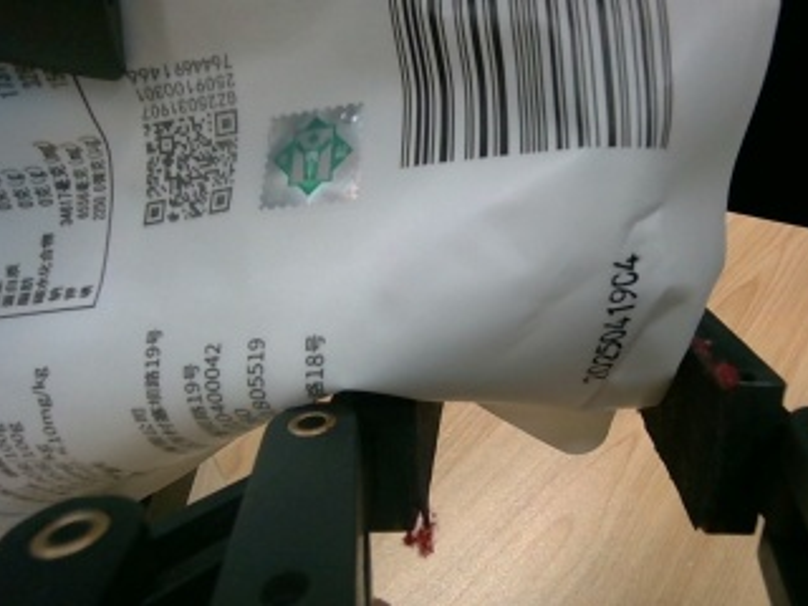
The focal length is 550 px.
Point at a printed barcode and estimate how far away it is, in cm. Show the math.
Location: (536, 74)
Endpoints: (403, 83), (670, 68)
Apparent span = √((670 - 403)² + (83 - 68)²) = 267 px
Physical span ≈ 2.8 cm
Depth = focal length × physical span / apparent span = 550 × 2.8 / 267 = 5.8 cm
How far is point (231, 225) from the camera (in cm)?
6.3
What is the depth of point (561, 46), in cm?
5.6
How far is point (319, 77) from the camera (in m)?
0.060
